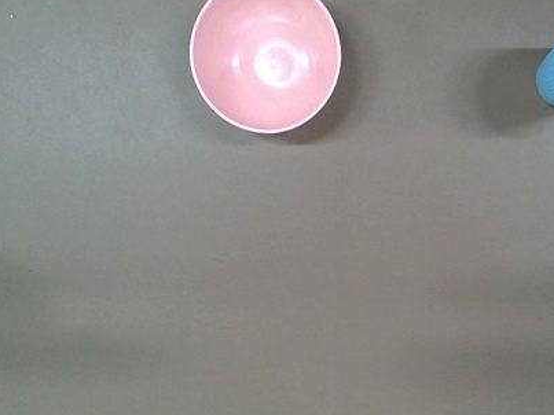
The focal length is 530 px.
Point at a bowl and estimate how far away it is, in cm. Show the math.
Position in the image: (263, 46)
Opposite edges: (190, 53), (340, 53)
Apparent size = 340 − 190 = 150 px
Actual size ≈ 13.5 cm
Distance = focal length × actual size / apparent size = 530 × 13.5 / 150 = 47.7 cm
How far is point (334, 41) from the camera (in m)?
0.472
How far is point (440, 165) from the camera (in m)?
0.538
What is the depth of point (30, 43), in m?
0.530
